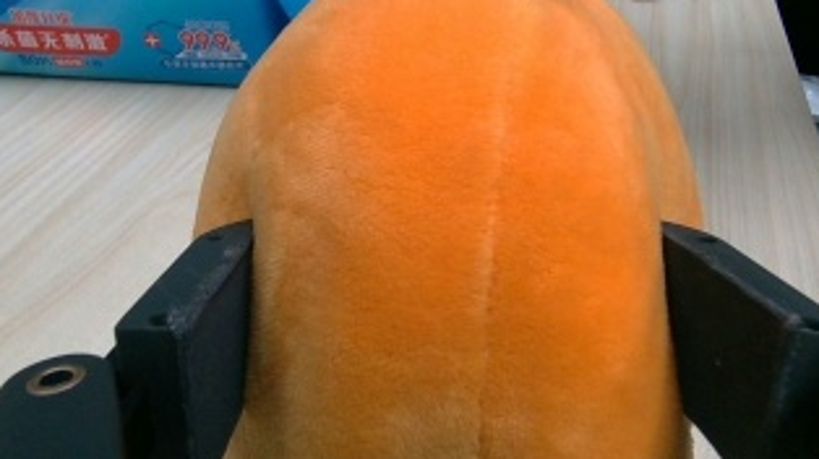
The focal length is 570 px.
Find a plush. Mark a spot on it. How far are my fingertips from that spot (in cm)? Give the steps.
Where the fingertips would meet: at (449, 256), depth: about 11.4 cm
Plush: at (449, 160), depth: about 7.5 cm
Forward = object depth - fingertip depth = 7.5 - 11.4 = -3.9 cm
Right of the fingertips: about -0.3 cm
Down from the fingertips: about -1.5 cm
Distance = sqrt(forward^2 + right^2 + down^2) = sqrt((-3.9)^2 + (-0.3)^2 + (-1.5)^2) = 4.2 cm
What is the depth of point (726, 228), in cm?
21.9
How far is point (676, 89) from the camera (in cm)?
28.6
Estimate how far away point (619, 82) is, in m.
0.087
